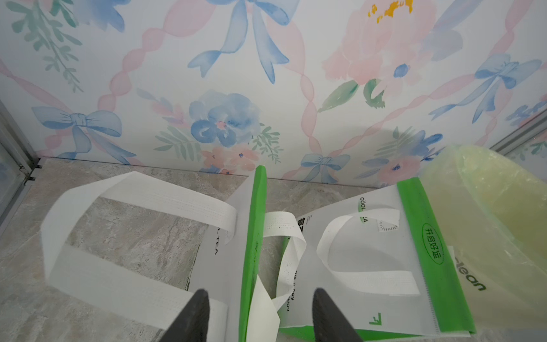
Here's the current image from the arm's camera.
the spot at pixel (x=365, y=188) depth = 73.5 centimetres
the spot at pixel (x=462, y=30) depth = 41.2 centimetres
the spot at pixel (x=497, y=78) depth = 50.9 centimetres
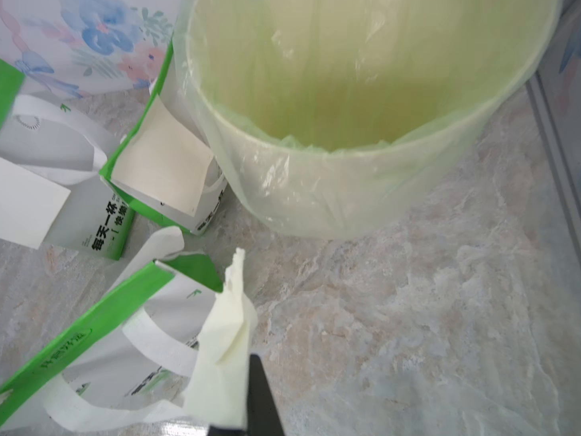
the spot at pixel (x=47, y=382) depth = 19.3 centimetres
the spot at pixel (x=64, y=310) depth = 47.1 centimetres
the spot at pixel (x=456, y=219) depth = 45.7 centimetres
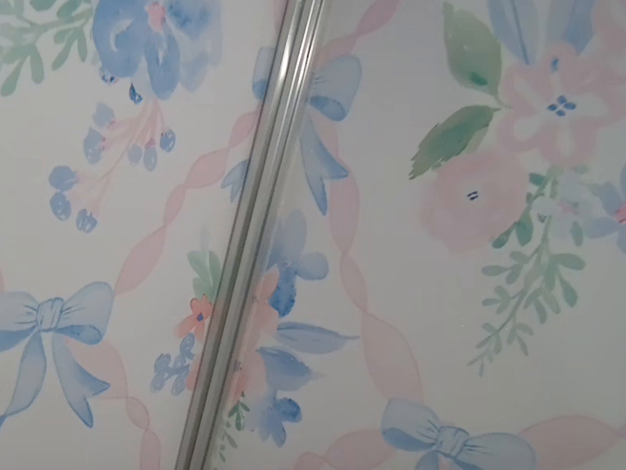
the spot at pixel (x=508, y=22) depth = 56.2 centimetres
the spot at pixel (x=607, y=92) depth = 51.7 centimetres
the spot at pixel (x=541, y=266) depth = 52.6 centimetres
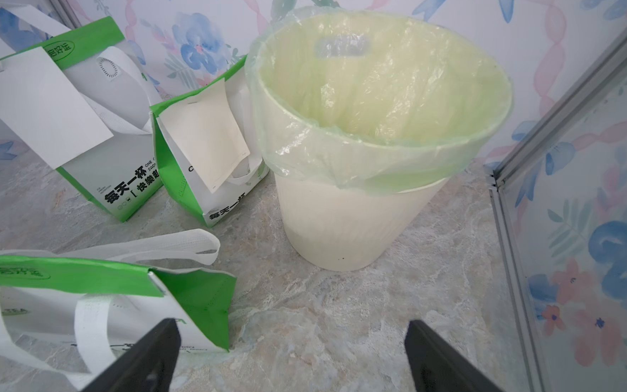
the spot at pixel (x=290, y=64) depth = 32.0 centimetres
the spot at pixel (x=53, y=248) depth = 41.2 centimetres
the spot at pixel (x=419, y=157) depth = 18.5 centimetres
